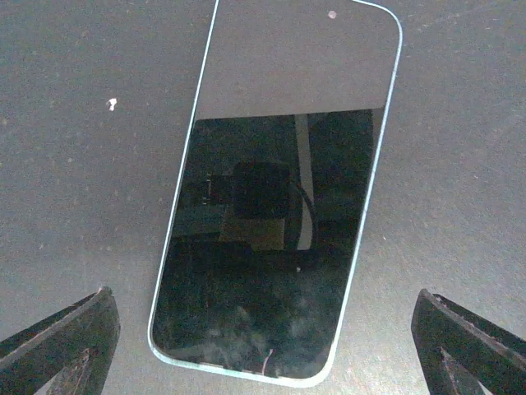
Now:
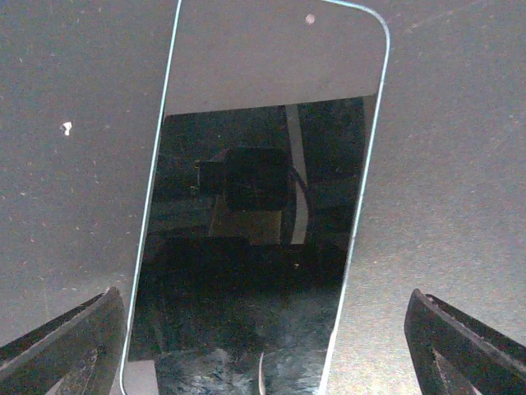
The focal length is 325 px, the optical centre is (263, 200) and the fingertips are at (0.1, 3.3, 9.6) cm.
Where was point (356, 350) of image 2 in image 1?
[361, 336]
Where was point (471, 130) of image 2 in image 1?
[475, 121]
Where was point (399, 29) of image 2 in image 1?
[412, 27]
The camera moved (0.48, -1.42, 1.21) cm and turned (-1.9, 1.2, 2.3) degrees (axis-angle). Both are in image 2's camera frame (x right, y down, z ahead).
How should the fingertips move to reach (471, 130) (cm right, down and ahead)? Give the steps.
In image 1: (475, 121)
Lens distortion: small
Corrected for the turn = (475, 121) rotated by (1.9, -1.2, -2.3) degrees = (464, 102)
Disparity in y = 102 − 130 = -28 px
Pixels from centre = 102 − 200 = -98 px
Depth = (focal length × move down − pixels from centre × move ahead) ÷ disparity = (325 × (-1.42) − (-98) × 1.21) ÷ (-28) = (-461.5 − (-118.58)) ÷ (-28) = -342.92 ÷ (-28) = 12.2 cm
Right of the camera = (x − centre x) × depth ÷ focal length = (471 − 263) × 12.2 ÷ 325 = 7.8 cm
Down from the camera = (y − centre y) × depth ÷ focal length = (130 − 200) × 12.2 ÷ 325 = -2.6 cm
Offset = (right, down, depth) − fingertips = (7.8, -2.6, 12.2) − (0.1, 3.3, 9.6) = (7.7, -5.9, 2.6) cm
Between the fingers? no
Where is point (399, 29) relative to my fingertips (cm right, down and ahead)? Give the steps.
In image 1: (412, 27)
Lens distortion: small
Corrected for the turn = (412, 27) rotated by (1.9, -1.2, -2.3) degrees = (399, 9)
Disparity in y = 9 − 29 = -20 px
Pixels from centre = 9 − 200 = -191 px
Depth = (focal length × move down − pixels from centre × move ahead) ÷ disparity = (325 × (-1.42) − (-191) × 1.21) ÷ (-20) = (-461.5 − (-231.11)) ÷ (-20) = -230.39 ÷ (-20) = 11.5 cm
Right of the camera = (x − centre x) × depth ÷ focal length = (399 − 263) × 11.5 ÷ 325 = 4.8 cm
Down from the camera = (y − centre y) × depth ÷ focal length = (29 − 200) × 11.5 ÷ 325 = -6.1 cm
Offset = (right, down, depth) − fingertips = (4.8, -6.1, 11.5) − (0.1, 3.3, 9.6) = (4.7, -9.4, 1.9) cm
Between the fingers? no
